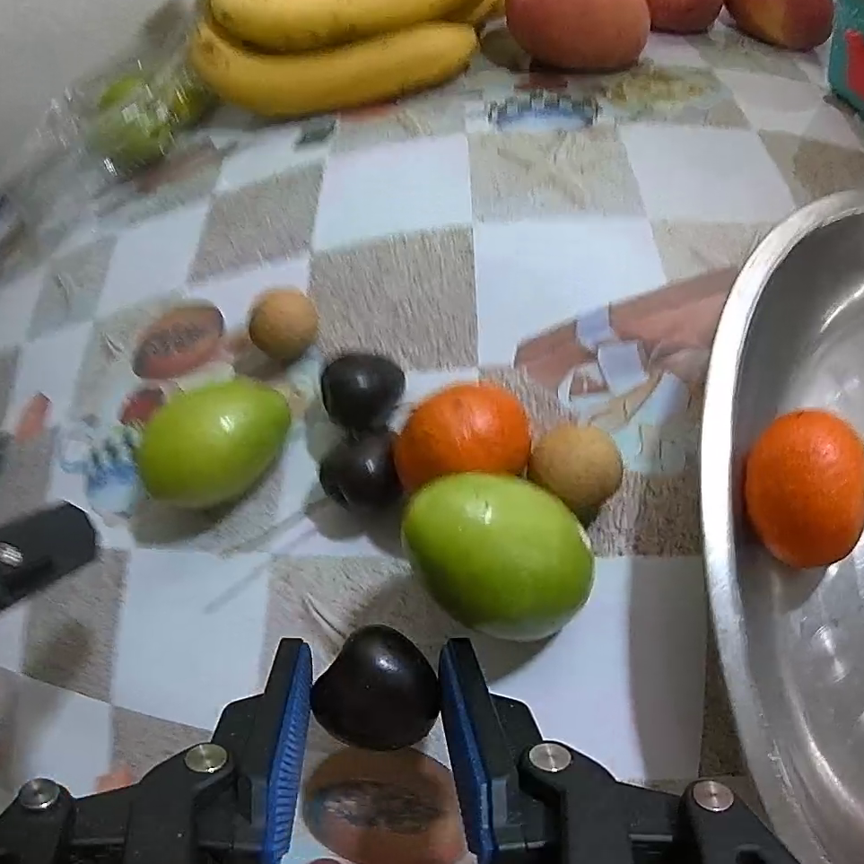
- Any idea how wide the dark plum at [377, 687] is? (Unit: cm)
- ~2.6 cm.
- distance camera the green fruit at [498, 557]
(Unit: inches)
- ~4.2 in.
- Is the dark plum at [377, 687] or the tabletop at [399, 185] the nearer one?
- The dark plum.
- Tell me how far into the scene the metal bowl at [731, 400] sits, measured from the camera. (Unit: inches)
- ~4.3 in.
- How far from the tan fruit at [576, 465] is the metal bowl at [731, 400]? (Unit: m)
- ~0.044 m.
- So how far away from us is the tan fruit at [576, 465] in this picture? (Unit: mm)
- ~130 mm.
